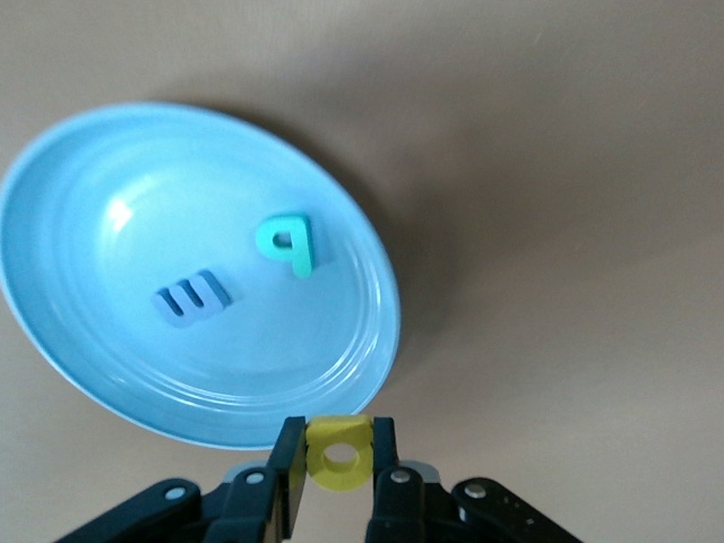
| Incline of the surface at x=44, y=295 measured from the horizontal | 40 deg |
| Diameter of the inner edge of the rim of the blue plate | 186 mm |
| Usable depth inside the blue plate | 21 mm |
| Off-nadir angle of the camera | 30 deg |
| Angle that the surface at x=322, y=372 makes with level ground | 17 deg |
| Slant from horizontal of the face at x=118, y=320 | 11 deg |
